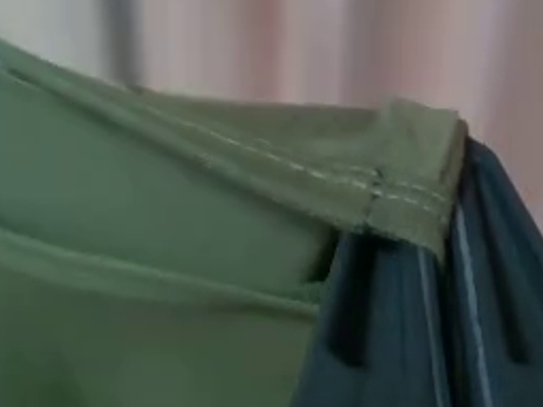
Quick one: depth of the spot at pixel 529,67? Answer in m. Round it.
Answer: 0.58 meters or so.
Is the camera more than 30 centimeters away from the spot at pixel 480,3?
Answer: yes
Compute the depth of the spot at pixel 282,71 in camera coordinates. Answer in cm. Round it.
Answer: Its depth is about 82 centimeters.
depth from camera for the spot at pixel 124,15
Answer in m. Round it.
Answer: Roughly 0.94 meters.
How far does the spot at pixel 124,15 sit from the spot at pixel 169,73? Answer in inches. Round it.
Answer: Best guess: 4 inches.
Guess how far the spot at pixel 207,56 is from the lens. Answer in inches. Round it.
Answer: It's 33 inches away.
